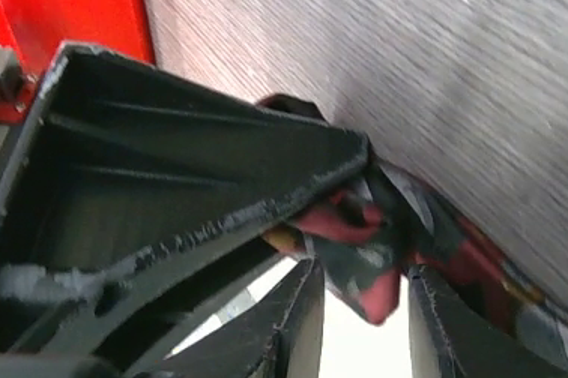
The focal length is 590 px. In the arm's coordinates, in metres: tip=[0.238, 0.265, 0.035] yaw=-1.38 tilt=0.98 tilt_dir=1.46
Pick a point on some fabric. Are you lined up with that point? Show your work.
Fabric: pixel (382, 225)
Where the gripper would land if lowered vertically: (362, 274)
Error right in the image ≈ -0.003 m
Error up in the image ≈ 0.010 m
Image right, in the arm's axes = (cos(yaw), sin(yaw)) = (cos(-1.38), sin(-1.38)) = (0.190, -0.982)
Image up, in the arm's axes = (-sin(yaw), cos(yaw)) = (0.982, 0.190)
Move = error right · image right + error up · image up = -0.003 · (0.190, -0.982) + 0.010 · (0.982, 0.190) = (0.009, 0.005) m
Target = tip + move = (0.238, 0.265) + (0.009, 0.005) = (0.247, 0.270) m
Length of the move = √(0.009² + 0.005²) = 0.010 m
Lined up (within 0.02 m)? 0.010 < 0.02, so yes
